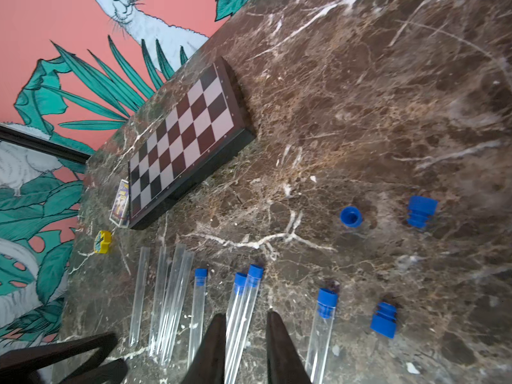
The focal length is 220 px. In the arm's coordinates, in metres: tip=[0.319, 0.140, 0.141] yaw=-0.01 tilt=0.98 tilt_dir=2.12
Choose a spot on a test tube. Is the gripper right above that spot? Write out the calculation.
Test tube: at (328, 298)
Spot straight below the gripper: (330, 299)
Gap right in the picture: about -0.002 m
Gap up in the picture: about 0.000 m
Picture right, in the arm's axes = (cos(yaw), sin(yaw)) = (cos(-0.01), sin(-0.01)) = (1.000, -0.010)
Picture up, in the arm's axes = (-sin(yaw), cos(yaw)) = (0.010, 1.000)
Move = gap right * picture right + gap up * picture up = -0.002 * (1.000, -0.010) + 0.000 * (0.010, 1.000) = (-0.002, 0.000) m
Goal = tip + move = (0.319, 0.140) + (-0.002, 0.000) = (0.317, 0.140) m
Length of the move = sqrt((-0.002)^2 + 0.000^2) = 0.002 m
Lined up (within 0.02 m)? 0.002 < 0.02, so yes
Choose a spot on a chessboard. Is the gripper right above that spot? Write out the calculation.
Chessboard: at (204, 131)
Spot straight below the gripper: (330, 299)
Gap right in the picture: about -0.146 m
Gap up in the picture: about 0.201 m
Picture right, in the arm's axes = (cos(yaw), sin(yaw)) = (cos(-0.01), sin(-0.01)) = (1.000, -0.010)
Picture up, in the arm's axes = (-sin(yaw), cos(yaw)) = (0.010, 1.000)
Move = gap right * picture right + gap up * picture up = -0.146 * (1.000, -0.010) + 0.201 * (0.010, 1.000) = (-0.144, 0.202) m
Goal = tip + move = (0.319, 0.140) + (-0.144, 0.202) = (0.175, 0.342) m
Length of the move = sqrt((-0.144)^2 + 0.202^2) = 0.248 m
Lined up (within 0.02 m)? 0.248 >= 0.02, so no
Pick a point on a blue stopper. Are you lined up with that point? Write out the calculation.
Blue stopper: at (422, 205)
Spot straight below the gripper: (330, 299)
Gap right in the picture: about 0.073 m
Gap up in the picture: about 0.063 m
Picture right, in the arm's axes = (cos(yaw), sin(yaw)) = (cos(-0.01), sin(-0.01)) = (1.000, -0.010)
Picture up, in the arm's axes = (-sin(yaw), cos(yaw)) = (0.010, 1.000)
Move = gap right * picture right + gap up * picture up = 0.073 * (1.000, -0.010) + 0.063 * (0.010, 1.000) = (0.074, 0.062) m
Goal = tip + move = (0.319, 0.140) + (0.074, 0.062) = (0.393, 0.202) m
Length of the move = sqrt(0.074^2 + 0.062^2) = 0.097 m
Lined up (within 0.02 m)? 0.097 >= 0.02, so no
